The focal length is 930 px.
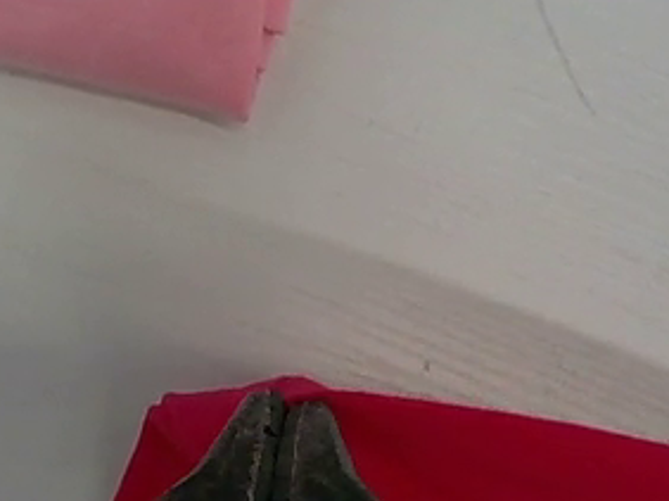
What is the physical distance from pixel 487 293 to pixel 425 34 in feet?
0.214

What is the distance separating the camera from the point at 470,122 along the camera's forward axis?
0.231 metres

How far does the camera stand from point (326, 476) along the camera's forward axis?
0.345 feet

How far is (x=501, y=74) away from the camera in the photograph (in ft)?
0.766

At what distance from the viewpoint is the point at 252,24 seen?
0.204 metres

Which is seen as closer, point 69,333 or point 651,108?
point 69,333

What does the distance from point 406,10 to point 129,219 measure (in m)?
0.085

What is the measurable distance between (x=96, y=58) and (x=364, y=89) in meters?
0.064

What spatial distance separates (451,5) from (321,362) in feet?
0.307

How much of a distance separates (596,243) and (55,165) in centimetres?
13.1

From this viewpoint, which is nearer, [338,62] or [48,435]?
[48,435]

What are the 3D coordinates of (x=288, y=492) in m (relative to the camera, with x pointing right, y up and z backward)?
(-0.005, -0.026, -0.100)

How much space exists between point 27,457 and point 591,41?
16.9 centimetres

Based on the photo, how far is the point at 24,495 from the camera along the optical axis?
207 mm

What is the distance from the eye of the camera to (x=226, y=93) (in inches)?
8.25

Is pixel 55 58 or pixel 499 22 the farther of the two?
pixel 499 22

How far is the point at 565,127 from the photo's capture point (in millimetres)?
233

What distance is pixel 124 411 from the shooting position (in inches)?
8.35

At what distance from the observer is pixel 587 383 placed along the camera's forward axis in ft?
0.734

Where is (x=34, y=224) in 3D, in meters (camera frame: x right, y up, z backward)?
(-0.070, 0.006, -0.217)

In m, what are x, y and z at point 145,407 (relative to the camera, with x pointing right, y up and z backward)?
(-0.043, -0.036, -0.213)
